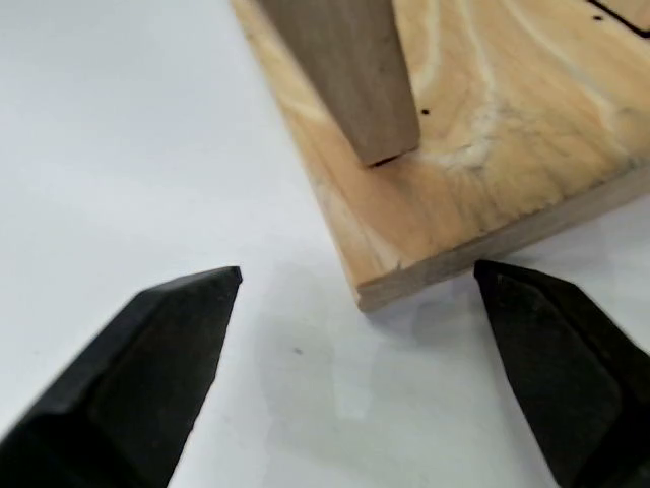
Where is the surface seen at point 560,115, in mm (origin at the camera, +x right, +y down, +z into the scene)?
(64, -42, 88)

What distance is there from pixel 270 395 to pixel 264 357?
0.013 m

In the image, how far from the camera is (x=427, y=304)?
4.34 inches

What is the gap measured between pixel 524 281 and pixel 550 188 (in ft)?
0.103

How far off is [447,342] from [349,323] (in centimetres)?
3.3

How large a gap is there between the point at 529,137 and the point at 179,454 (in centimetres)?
11.5

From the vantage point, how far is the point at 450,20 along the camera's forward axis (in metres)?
0.113

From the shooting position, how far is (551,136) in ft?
0.282

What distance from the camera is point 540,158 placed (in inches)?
3.39

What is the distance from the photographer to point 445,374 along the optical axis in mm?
99

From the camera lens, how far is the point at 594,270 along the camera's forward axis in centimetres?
10.3

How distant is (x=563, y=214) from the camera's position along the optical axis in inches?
3.63

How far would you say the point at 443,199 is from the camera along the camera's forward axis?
0.082 meters

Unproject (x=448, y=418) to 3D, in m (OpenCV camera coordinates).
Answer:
(0.034, 0.048, 0.093)

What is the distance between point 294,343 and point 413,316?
0.044 meters

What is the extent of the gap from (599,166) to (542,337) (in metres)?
0.052

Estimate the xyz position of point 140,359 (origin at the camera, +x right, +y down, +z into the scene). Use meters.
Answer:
(-0.036, 0.018, 0.057)

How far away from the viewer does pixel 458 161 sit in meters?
0.085
